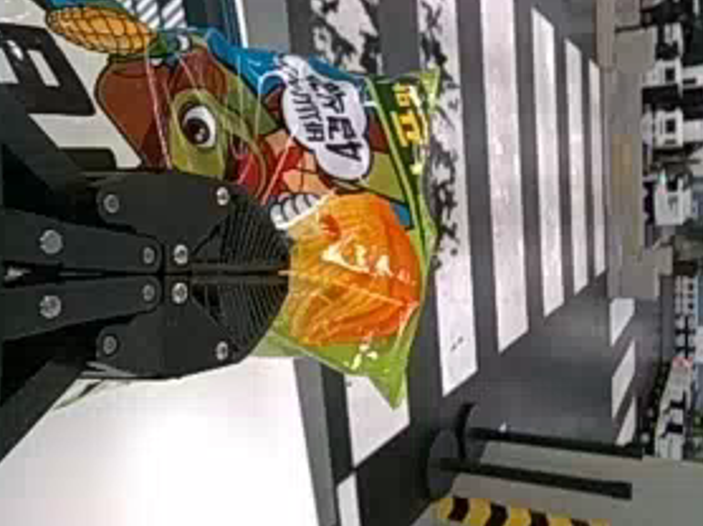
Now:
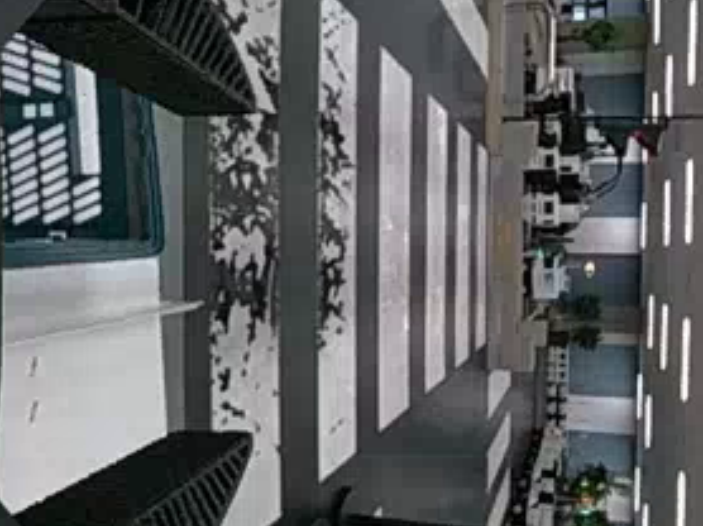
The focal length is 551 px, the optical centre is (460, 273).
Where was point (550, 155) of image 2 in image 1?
[670, 68]
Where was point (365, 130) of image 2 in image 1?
[468, 49]
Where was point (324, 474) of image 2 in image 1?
[448, 389]
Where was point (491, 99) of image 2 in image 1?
[602, 9]
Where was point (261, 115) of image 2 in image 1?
[363, 37]
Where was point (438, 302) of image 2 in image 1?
[554, 227]
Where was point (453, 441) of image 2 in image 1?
[575, 365]
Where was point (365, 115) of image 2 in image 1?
[467, 33]
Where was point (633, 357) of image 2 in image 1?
out of view
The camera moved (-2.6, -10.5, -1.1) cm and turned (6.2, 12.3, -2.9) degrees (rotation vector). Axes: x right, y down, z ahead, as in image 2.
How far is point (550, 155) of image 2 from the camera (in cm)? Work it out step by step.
In image 1: (670, 68)
Lens distortion: small
Corrected for the turn = (670, 68) rotated by (-6.2, -12.3, 2.9) degrees = (546, 150)
Parallax in y = 150 − 155 = -5 px, too small to triangulate
Depth by eye ≈ 899.2 cm
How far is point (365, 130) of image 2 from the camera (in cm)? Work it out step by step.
In image 1: (468, 49)
Lens distortion: small
Corrected for the turn = (468, 49) rotated by (-6.2, -12.3, 2.9) degrees = (360, 110)
Parallax in y = 110 − 130 = -20 px
Pixels from centre = 110 − 273 = -163 px
Depth = (focal length × move down − pixels from centre × move ahead) / parallax = (551 × (-10.5) − (-163) × (-1.1)) / (-20) = (-5785.5 − 179.3) / (-20) = -5964.8 / (-20) = 298.2 cm
